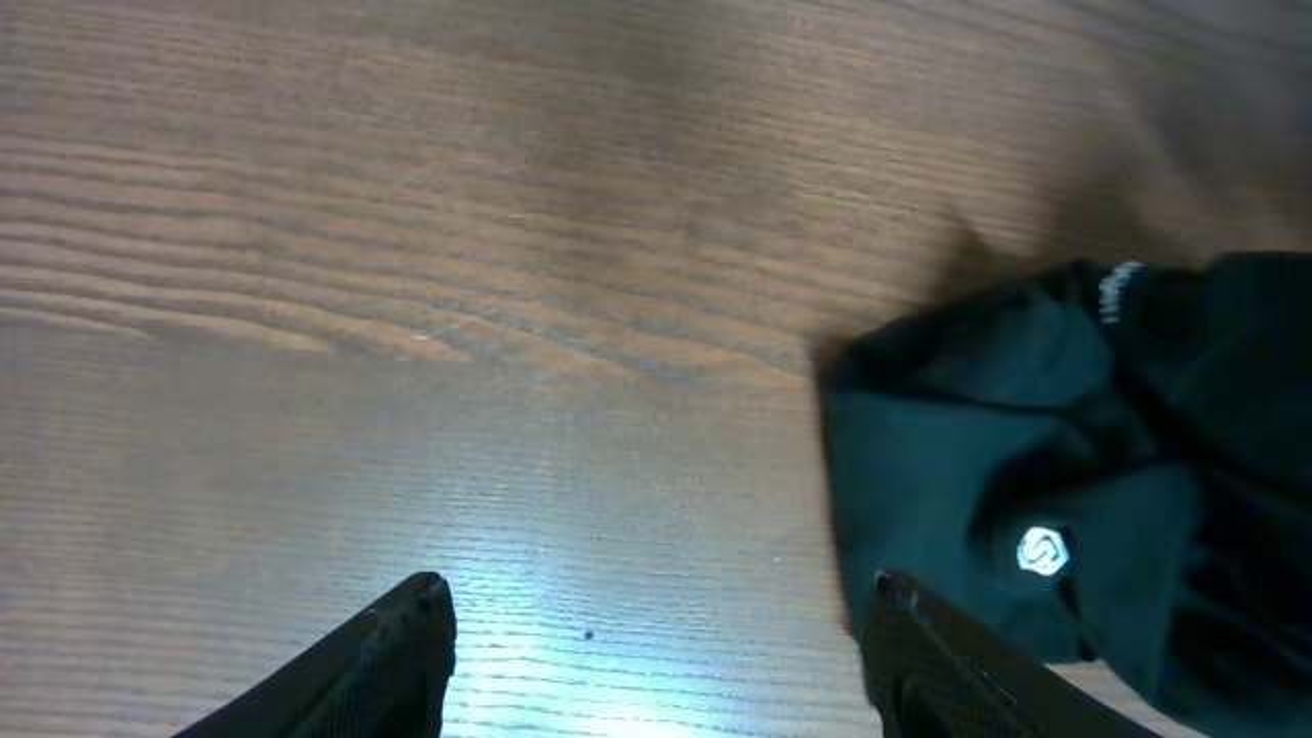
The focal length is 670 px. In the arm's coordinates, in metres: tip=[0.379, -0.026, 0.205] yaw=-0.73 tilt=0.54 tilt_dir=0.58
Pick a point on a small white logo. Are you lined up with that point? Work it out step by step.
Small white logo: pixel (1040, 552)
Spot straight below the gripper: (586, 470)
Offset right in the picture ~ 0.183 m
Offset up in the picture ~ -0.028 m
Picture right, in the arm's axes = (cos(yaw), sin(yaw)) = (cos(-0.73), sin(-0.73)) = (0.745, -0.667)
Picture up, in the arm's axes = (-sin(yaw), cos(yaw)) = (0.667, 0.745)
Move = offset right * picture right + offset up * picture up = 0.183 * (0.745, -0.667) + (-0.028) * (0.667, 0.745) = (0.118, -0.143) m
Goal = tip + move = (0.379, -0.026) + (0.118, -0.143) = (0.497, -0.169) m
Length of the move = sqrt(0.118**2 + (-0.143)**2) = 0.185 m
Lined up (within 0.02 m)? 0.185 >= 0.02, so no
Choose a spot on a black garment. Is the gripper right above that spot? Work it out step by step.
Black garment: pixel (1081, 406)
Spot straight below the gripper: (586, 470)
Offset right in the picture ~ 0.212 m
Offset up in the picture ~ 0.031 m
Picture right, in the arm's axes = (cos(yaw), sin(yaw)) = (cos(-0.73), sin(-0.73)) = (0.745, -0.667)
Picture up, in the arm's axes = (-sin(yaw), cos(yaw)) = (0.667, 0.745)
Move = offset right * picture right + offset up * picture up = 0.212 * (0.745, -0.667) + 0.031 * (0.667, 0.745) = (0.179, -0.118) m
Goal = tip + move = (0.379, -0.026) + (0.179, -0.118) = (0.558, -0.144) m
Length of the move = sqrt(0.179**2 + (-0.118)**2) = 0.214 m
Lined up (within 0.02 m)? 0.214 >= 0.02, so no
